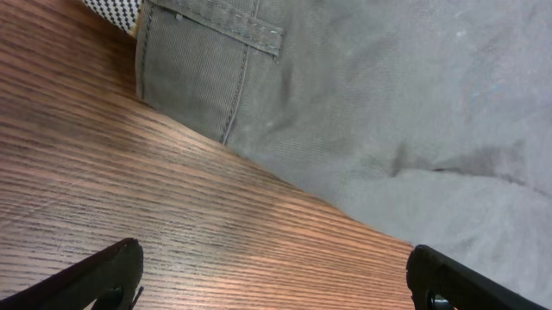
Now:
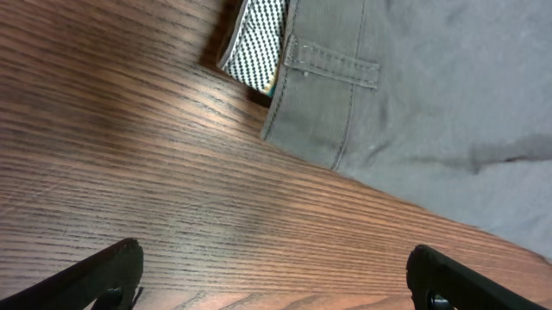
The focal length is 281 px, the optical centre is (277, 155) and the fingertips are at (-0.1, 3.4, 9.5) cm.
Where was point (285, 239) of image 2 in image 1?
[275, 261]
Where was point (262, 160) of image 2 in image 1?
[256, 184]
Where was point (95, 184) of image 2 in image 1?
[93, 201]
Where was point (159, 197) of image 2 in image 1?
[155, 216]
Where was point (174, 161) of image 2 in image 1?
[172, 182]
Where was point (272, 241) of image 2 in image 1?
[262, 262]
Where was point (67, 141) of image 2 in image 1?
[71, 159]
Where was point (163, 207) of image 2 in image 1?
[158, 225]
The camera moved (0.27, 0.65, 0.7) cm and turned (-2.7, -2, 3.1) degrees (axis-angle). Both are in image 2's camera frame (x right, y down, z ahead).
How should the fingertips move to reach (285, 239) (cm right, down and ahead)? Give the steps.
Same point in image 1: (275, 261)
Lens distortion: small
Without the rotation = (275, 261) rotated by (2.7, 2, -3.1) degrees = (290, 246)
Parallax in y = 246 - 239 = 7 px, too small to triangulate
Estimated depth: about 17.1 cm
Right of the camera = (x - centre x) * depth / focal length = (285 - 277) * 17.1 / 281 = 0.5 cm
Down from the camera = (y - centre y) * depth / focal length = (239 - 155) * 17.1 / 281 = 5.1 cm
From the fingertips = (right, down, depth) - fingertips = (0.5, 5.1, 17.1) - (-0.1, 3.4, 9.5) = (0.6, 1.7, 7.6) cm
Between the fingers? no
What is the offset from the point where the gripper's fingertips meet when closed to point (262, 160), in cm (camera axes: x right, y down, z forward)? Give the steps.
Same point in image 1: (256, 184)
Lens distortion: small
Without the rotation = (256, 184) rotated by (2.7, 2, -3.1) degrees = (267, 171)
Parallax in y = 171 - 160 = 11 px
Pixels from centre = 171 - 155 = 16 px
Depth = (focal length * move down - pixels from centre * move ahead) / parallax = (281 * 0.65 - 16 * 0.7) / 11 = (182.65 - 11.2) / 11 = 171.45 / 11 = 15.6 cm
Right of the camera = (x - centre x) * depth / focal length = (262 - 277) * 15.6 / 281 = -0.8 cm
Down from the camera = (y - centre y) * depth / focal length = (160 - 155) * 15.6 / 281 = 0.3 cm
From the fingertips = (right, down, depth) - fingertips = (-0.8, 0.3, 15.6) - (-0.1, 3.4, 9.5) = (-0.7, -3.1, 6.1) cm
Between the fingers? no
